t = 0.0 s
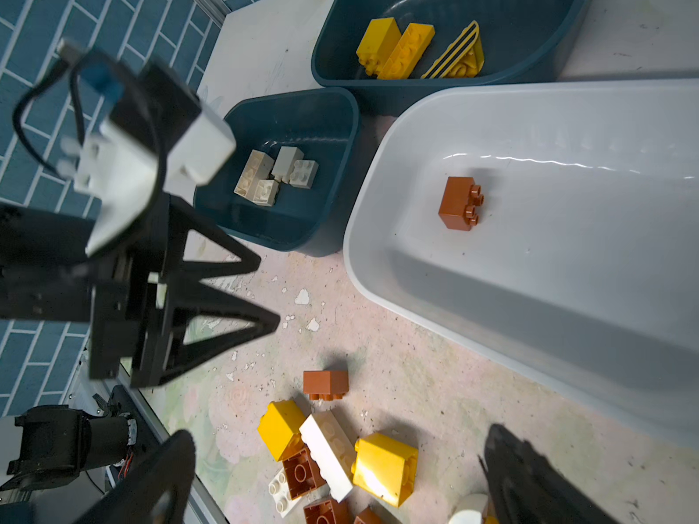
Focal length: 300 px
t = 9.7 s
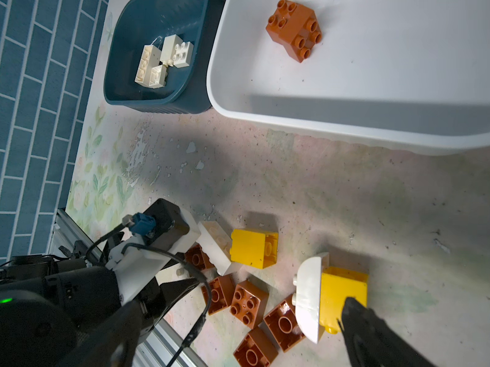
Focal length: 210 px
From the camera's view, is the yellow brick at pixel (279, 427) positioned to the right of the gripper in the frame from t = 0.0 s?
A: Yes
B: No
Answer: B
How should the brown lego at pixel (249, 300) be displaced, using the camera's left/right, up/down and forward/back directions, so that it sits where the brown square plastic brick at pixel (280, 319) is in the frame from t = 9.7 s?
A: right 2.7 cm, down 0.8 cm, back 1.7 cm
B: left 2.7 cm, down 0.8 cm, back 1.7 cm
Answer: A
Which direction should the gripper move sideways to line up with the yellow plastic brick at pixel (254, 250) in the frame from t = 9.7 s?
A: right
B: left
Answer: A
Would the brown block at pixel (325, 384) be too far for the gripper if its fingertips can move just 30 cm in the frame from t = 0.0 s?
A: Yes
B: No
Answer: B
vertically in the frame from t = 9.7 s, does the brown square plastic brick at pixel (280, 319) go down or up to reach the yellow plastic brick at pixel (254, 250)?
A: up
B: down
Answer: A
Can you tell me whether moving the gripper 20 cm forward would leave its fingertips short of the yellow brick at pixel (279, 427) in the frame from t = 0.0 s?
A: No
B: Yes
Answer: A
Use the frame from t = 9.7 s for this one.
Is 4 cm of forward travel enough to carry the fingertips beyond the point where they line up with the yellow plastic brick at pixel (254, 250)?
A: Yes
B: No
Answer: B
